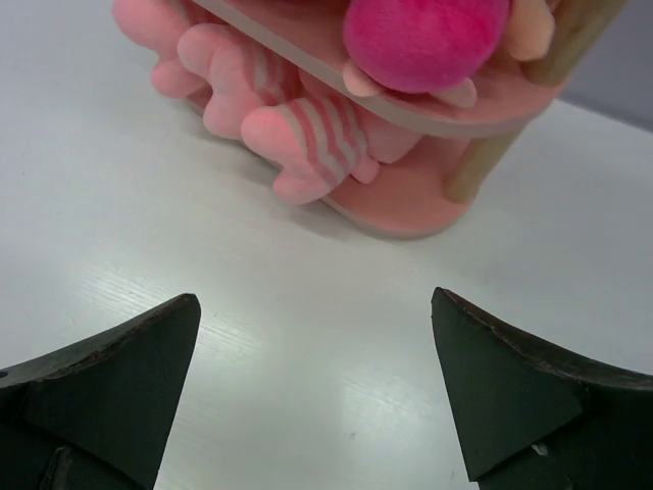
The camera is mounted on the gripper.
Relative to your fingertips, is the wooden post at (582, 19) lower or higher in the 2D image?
higher
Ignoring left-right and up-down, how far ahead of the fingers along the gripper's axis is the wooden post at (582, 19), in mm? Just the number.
146
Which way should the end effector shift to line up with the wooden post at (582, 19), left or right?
right
